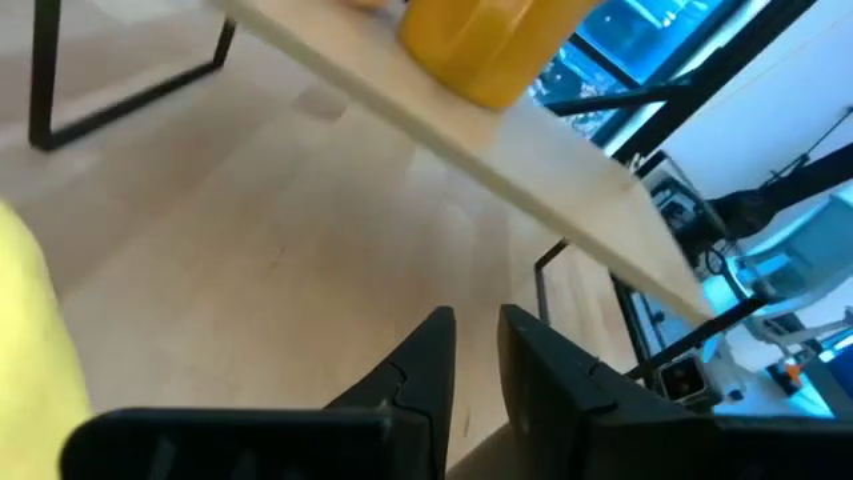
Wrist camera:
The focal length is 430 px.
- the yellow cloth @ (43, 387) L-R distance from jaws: Left by 0.152 meters
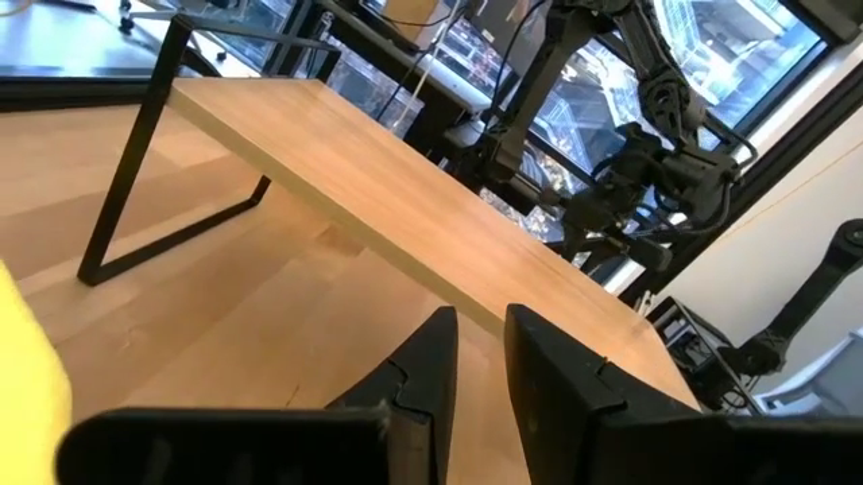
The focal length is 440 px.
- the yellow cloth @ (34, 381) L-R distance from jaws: Left by 0.179 meters
